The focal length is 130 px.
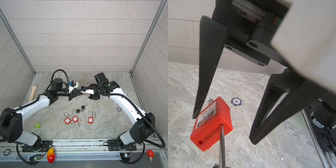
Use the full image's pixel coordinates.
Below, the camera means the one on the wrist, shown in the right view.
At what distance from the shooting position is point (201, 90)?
0.337 feet

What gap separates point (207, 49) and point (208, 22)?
16mm

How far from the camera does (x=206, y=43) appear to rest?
90mm

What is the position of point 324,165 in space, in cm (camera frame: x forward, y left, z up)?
(38.3, -17.9, -19.9)

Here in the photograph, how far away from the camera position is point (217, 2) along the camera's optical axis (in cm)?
9.2

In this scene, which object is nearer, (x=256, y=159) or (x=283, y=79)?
(x=283, y=79)

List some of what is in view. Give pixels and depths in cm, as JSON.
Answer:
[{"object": "padlock", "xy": [210, 124], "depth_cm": 11.0}]

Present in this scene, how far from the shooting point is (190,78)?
20.98 inches

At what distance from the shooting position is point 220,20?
9.8 cm

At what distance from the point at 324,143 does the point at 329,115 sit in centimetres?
7.7

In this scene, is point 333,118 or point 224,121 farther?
point 333,118

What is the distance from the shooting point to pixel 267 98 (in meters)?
0.154

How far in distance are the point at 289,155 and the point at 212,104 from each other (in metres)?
0.321

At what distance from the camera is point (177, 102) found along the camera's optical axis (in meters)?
0.417

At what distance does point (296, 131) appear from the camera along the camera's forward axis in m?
0.448

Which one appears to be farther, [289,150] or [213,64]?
[289,150]

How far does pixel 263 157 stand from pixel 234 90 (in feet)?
0.858

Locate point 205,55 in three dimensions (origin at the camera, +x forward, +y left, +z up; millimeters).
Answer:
(93, 34, 19)
